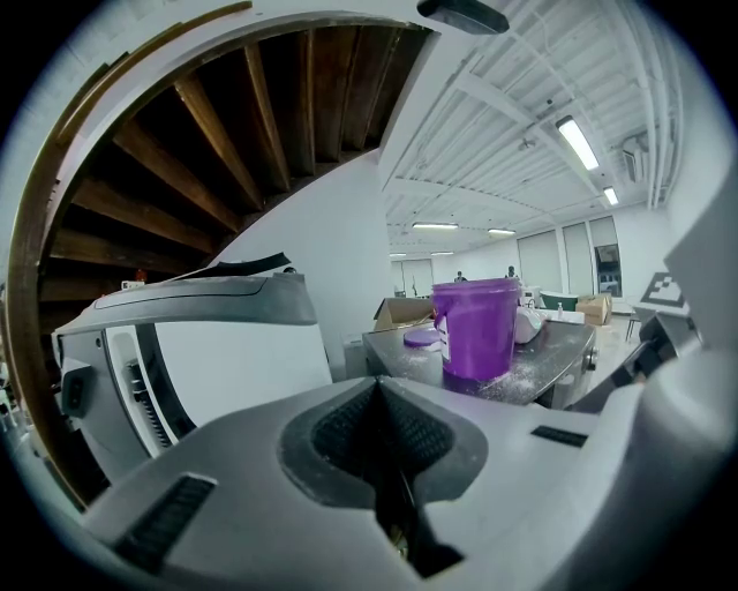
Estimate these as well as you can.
<question>In the actual world, the point at (521, 266) is how far from the point at (279, 388)?</question>
<answer>roughly 6.36m</answer>
<question>Range to the point at (491, 206)?</question>
<answer>roughly 2.96m</answer>
<question>ok so the point at (279, 388) and the point at (354, 395), which one is further away from the camera in this shot</question>
<answer>the point at (279, 388)</answer>
<question>Which of the point at (322, 238) and the point at (396, 419) is at the greater distance from the camera?</question>
<answer>the point at (322, 238)</answer>
<question>is the point at (427, 189) further away than 4m from cam</question>
<answer>no</answer>
<question>So how far away from us is the point at (521, 266) in this picture?</question>
<answer>roughly 4.38m</answer>
<question>Distance of the point at (491, 206) relative to the point at (427, 189)?</question>
<answer>roughly 1.65m</answer>
<question>How far is it from the point at (322, 238) over to the point at (396, 419)?</question>
<answer>roughly 1.55m</answer>
